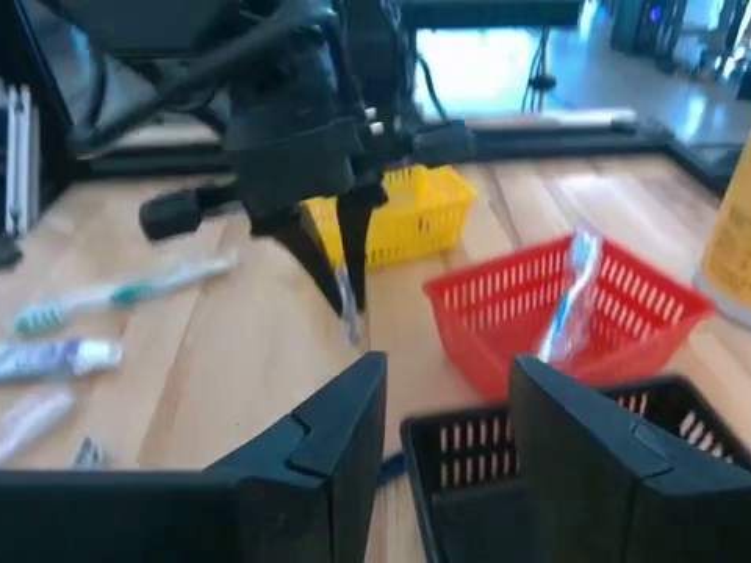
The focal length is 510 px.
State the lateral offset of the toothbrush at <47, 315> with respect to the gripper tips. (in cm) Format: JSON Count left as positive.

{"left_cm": 28.3}

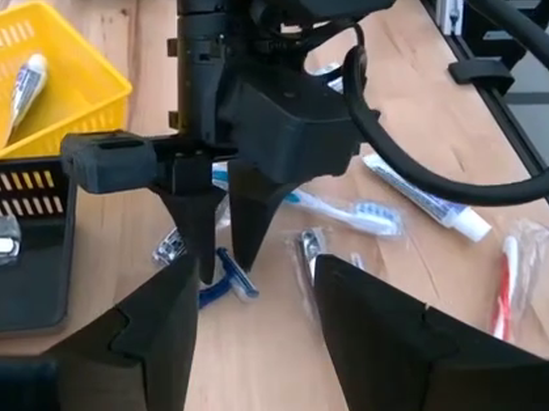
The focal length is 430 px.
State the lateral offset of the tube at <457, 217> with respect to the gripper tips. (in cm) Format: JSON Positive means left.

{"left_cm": -15.8}

